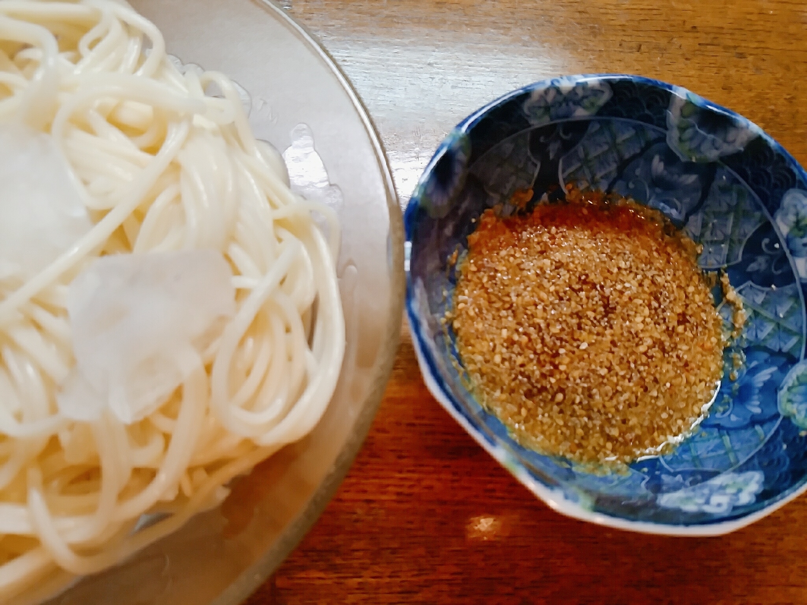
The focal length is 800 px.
The estimated width of the ground sesame seed is 7.6 centimetres.
